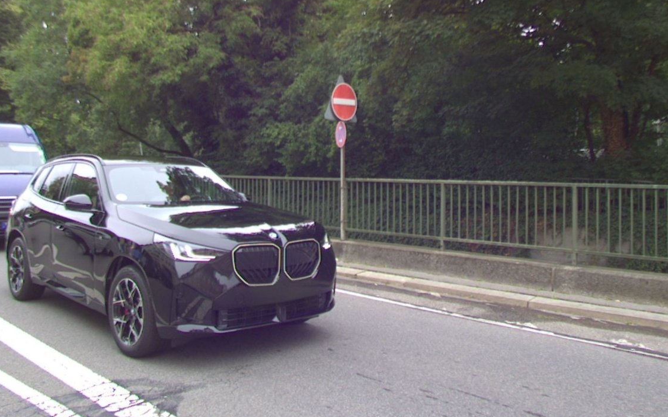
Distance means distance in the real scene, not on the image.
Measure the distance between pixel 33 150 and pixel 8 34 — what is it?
3055 cm

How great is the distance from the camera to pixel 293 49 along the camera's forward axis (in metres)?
20.6

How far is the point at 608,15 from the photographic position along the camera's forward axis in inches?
467

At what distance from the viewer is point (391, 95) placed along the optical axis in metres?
11.9

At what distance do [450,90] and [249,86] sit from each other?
23.0 feet

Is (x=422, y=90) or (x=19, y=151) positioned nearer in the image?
(x=19, y=151)

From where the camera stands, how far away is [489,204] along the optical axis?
15.1m

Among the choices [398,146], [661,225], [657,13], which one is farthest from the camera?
[398,146]

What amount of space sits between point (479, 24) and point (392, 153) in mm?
7056

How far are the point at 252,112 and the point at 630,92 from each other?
11.1 metres

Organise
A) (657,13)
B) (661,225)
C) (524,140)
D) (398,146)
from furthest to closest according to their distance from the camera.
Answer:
(398,146), (524,140), (661,225), (657,13)

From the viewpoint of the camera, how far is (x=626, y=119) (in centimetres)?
1389

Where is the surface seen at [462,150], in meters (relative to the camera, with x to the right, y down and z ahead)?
(3.27, -1.45, 15.29)

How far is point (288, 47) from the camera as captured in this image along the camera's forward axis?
2015 centimetres

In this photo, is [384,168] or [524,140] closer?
[524,140]

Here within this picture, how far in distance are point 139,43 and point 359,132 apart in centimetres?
656

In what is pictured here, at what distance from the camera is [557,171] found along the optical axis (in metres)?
14.1

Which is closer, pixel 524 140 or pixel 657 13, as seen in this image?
pixel 657 13

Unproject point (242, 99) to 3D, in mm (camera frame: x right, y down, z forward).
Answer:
(-3026, -3489, 19156)

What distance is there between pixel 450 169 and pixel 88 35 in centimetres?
1412

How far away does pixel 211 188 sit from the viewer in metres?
6.59

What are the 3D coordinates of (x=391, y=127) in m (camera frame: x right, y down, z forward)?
(1.55, -2.14, 16.04)

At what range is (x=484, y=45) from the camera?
15172 mm
